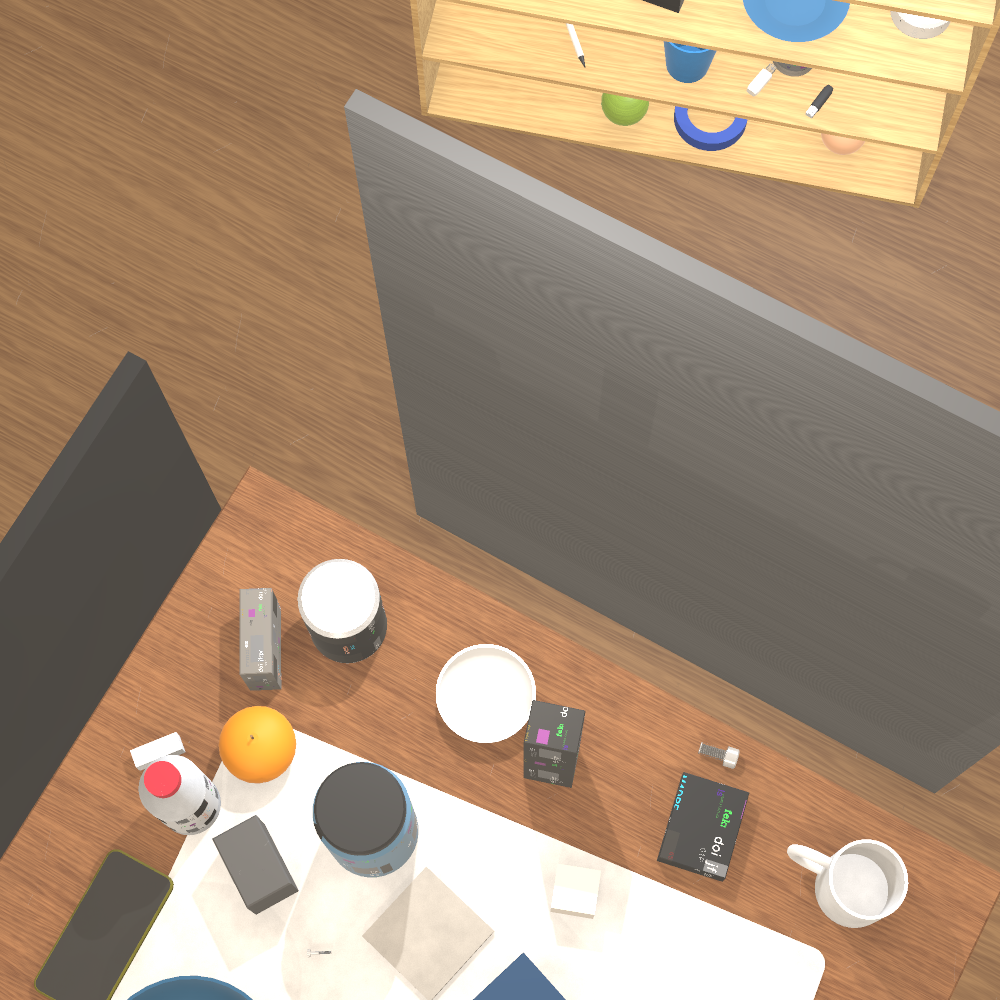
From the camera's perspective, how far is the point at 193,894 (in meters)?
1.739

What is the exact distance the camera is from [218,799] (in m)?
1.751

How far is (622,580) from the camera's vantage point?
2521 mm

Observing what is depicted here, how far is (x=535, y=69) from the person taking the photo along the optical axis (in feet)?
9.198

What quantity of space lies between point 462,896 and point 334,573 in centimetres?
31.8

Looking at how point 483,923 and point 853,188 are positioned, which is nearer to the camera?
point 483,923

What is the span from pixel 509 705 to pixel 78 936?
44.4cm

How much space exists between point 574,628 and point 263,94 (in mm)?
989

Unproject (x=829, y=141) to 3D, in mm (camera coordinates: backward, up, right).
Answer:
(-2901, 546, 502)

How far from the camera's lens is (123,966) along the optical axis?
1713 millimetres

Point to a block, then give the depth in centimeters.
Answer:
(255,865), 168.3 centimeters

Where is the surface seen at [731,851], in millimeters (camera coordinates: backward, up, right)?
(-1721, -318, 209)

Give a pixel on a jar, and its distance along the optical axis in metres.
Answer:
(366, 819), 1.606 metres

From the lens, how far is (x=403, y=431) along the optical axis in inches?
95.93

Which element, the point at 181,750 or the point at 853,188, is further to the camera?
the point at 853,188

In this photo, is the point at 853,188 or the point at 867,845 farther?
the point at 853,188

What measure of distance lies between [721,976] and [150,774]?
1.777ft

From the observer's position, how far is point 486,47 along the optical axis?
281.5 centimetres

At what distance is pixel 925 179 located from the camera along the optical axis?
9.315ft
